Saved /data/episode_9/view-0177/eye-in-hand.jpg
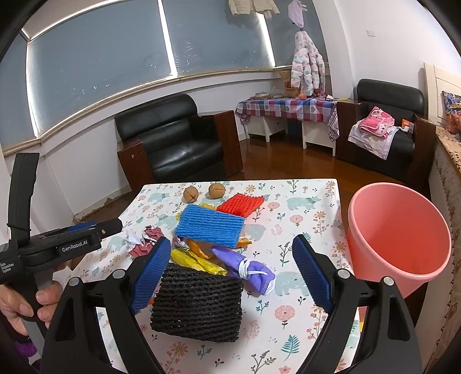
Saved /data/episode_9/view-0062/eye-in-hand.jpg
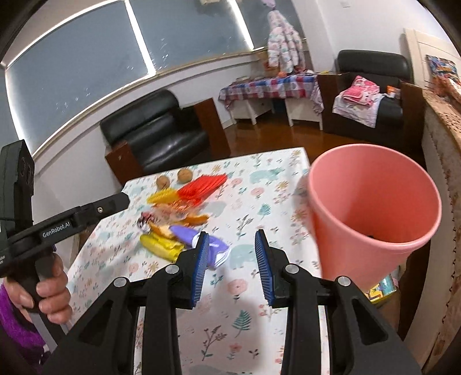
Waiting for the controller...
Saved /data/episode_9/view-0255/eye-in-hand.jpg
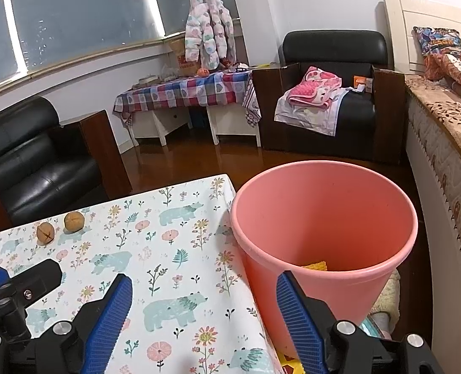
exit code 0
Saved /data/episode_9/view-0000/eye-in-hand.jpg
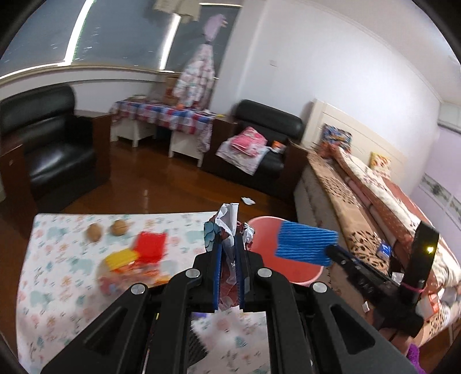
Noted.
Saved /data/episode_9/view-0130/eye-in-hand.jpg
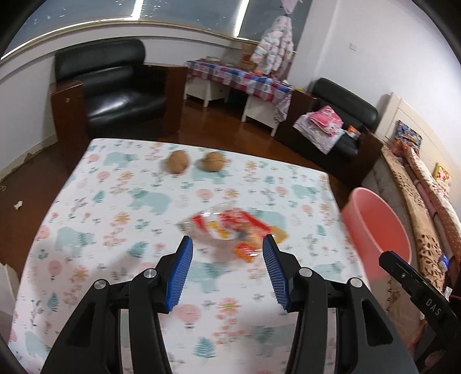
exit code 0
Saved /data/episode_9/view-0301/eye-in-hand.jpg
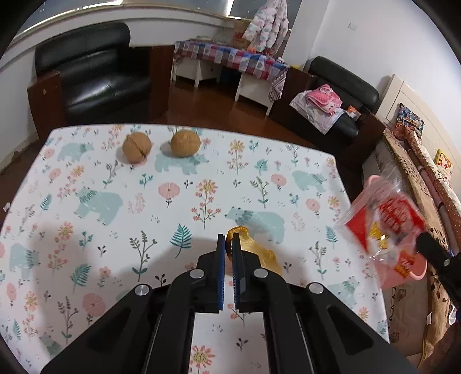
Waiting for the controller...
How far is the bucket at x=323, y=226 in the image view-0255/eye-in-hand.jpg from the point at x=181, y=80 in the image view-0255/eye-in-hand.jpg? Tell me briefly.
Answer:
5.8 ft or so.
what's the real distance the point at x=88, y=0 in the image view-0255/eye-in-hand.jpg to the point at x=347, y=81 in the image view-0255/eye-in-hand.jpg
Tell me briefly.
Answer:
~7.1 ft
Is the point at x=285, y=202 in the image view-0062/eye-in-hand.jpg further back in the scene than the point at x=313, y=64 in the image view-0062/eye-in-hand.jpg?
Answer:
no
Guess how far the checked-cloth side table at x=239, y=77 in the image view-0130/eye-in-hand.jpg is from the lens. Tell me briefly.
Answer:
Looks like 4.8 ft.
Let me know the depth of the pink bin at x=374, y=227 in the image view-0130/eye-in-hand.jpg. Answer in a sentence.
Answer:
The depth is 1.2 ft.
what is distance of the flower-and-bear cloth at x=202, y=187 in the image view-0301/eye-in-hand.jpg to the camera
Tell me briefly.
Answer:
About 0.6 ft.
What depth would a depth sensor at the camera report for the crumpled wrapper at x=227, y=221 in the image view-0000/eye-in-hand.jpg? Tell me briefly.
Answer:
0.4 ft or so.
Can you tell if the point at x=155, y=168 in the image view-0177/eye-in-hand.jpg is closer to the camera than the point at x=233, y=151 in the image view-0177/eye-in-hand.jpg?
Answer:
yes
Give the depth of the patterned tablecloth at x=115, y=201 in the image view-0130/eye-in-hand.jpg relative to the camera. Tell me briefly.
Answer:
About 0.7 ft.
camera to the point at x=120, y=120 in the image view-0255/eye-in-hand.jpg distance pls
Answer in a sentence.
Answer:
I'd estimate 7.1 ft.
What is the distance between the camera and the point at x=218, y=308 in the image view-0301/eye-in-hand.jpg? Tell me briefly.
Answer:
Roughly 0.2 ft from the viewpoint.
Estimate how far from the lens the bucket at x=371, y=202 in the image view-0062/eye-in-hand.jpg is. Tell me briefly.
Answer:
0.9 ft from the camera.
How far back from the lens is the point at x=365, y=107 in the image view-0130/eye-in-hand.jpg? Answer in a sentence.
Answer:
It's roughly 4.3 ft from the lens.
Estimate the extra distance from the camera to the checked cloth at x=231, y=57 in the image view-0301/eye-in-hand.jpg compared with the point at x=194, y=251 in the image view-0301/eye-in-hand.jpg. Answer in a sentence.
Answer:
That's about 3.6 ft.
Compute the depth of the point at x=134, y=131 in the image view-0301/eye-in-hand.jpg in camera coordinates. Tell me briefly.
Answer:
About 0.7 ft from the camera.
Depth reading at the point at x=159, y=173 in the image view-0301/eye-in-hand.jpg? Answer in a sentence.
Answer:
It's about 0.6 ft away.
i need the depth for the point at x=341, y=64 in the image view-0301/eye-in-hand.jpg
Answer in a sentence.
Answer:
That's 4.0 ft.
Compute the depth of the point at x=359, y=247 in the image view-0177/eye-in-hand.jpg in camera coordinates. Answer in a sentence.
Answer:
The camera is 0.6 ft from the point at x=359, y=247 in the image view-0177/eye-in-hand.jpg.
